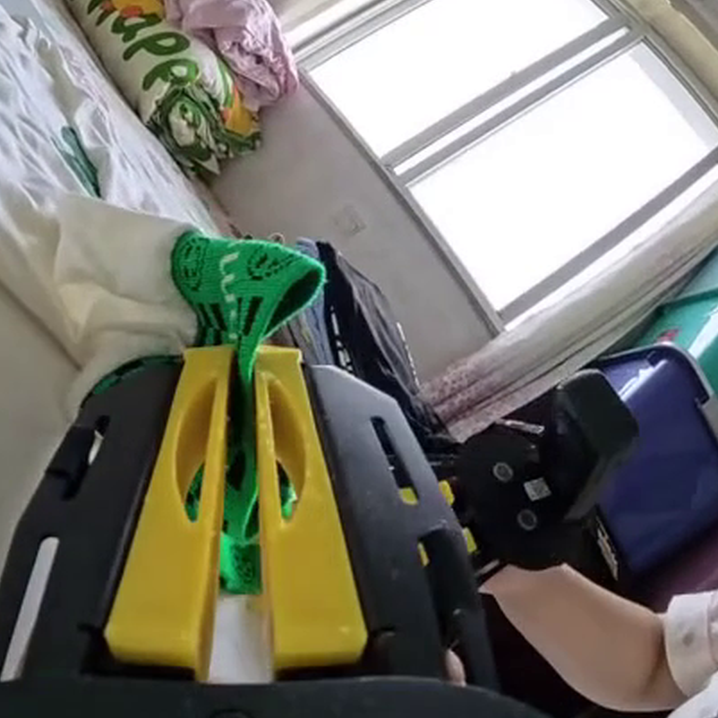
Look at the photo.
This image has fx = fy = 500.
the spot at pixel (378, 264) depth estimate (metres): 2.3
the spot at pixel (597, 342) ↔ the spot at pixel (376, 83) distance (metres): 1.9
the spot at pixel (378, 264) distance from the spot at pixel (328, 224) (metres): 0.3
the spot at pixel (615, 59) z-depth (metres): 2.6
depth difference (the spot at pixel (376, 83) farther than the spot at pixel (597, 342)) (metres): 0.7
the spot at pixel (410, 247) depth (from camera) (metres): 2.3
